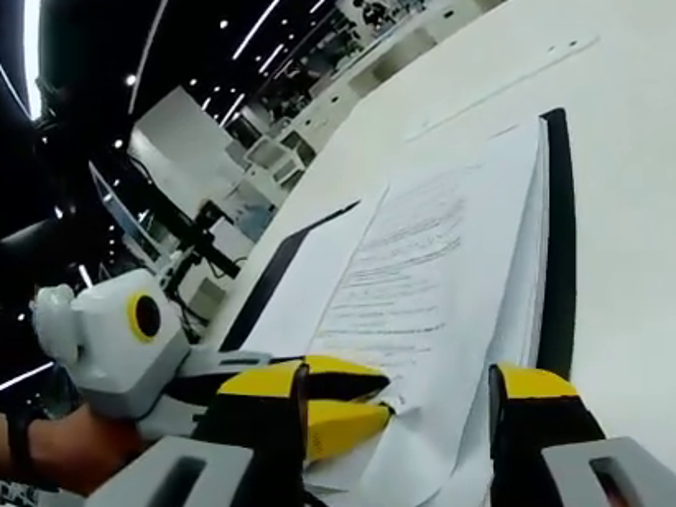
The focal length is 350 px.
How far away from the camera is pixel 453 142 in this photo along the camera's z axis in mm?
345

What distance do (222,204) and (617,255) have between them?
4421 mm

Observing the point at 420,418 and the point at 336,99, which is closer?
the point at 420,418

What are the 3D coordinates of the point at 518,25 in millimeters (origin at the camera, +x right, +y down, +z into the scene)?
(304, -396, 448)

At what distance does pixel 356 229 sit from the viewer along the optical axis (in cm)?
37.2

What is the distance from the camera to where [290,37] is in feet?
15.979

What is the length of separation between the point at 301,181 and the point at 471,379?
0.765m

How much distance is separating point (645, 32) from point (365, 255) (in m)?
0.357

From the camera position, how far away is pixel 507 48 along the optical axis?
41.7cm

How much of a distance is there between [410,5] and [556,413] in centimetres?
575.4

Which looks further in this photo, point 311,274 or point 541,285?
point 311,274

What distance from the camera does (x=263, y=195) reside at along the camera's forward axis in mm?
3730

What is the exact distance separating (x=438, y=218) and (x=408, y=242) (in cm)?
3.0

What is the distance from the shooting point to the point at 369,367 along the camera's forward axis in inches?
7.61

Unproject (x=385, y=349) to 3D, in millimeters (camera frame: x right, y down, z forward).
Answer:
(28, 59, 207)

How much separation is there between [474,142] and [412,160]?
10.3 cm

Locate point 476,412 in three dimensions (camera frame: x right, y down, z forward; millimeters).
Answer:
(57, 71, 131)

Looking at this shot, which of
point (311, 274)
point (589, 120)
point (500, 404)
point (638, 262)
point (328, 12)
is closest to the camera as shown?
point (500, 404)

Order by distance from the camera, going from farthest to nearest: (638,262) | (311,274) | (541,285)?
(311,274)
(541,285)
(638,262)

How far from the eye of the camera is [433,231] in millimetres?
249

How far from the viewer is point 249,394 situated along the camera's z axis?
0.284ft

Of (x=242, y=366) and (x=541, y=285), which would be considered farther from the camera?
(x=242, y=366)

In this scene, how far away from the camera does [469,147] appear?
0.950ft
